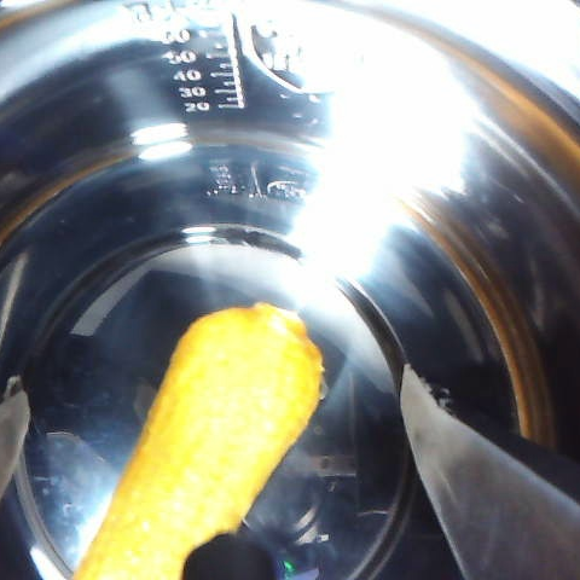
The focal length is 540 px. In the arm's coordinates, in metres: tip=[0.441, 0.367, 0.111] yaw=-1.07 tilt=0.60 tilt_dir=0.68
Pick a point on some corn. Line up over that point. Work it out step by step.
Corn: at (216, 446)
Where the gripper would land: (218, 393)
Gap right in the image ≈ 0.000 m
Gap up in the image ≈ -0.012 m
Image right, in the arm's axes = (cos(yaw), sin(yaw)) = (cos(-1.07), sin(-1.07)) = (0.480, -0.877)
Image up, in the arm's axes = (-sin(yaw), cos(yaw)) = (0.877, 0.480)
Move = gap right × image right + gap up × image up = 0.000 × (0.480, -0.877) + (-0.012) × (0.877, 0.480) = (-0.011, -0.006) m
Target = tip + move = (0.441, 0.367) + (-0.011, -0.006) = (0.430, 0.361) m
Length of the move = √((-0.011)² + (-0.006)²) = 0.013 m
Lined up before moving (within 0.02 m)? 0.013 < 0.02, so yes
